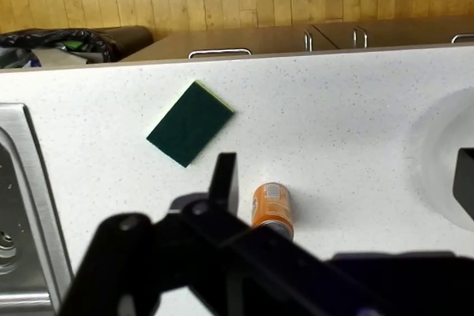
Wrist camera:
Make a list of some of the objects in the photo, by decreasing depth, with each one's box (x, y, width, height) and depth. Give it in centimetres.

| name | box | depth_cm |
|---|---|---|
| green sponge | [147, 81, 87, 86] | 56.5 |
| orange can | [252, 183, 42, 57] | 53.9 |

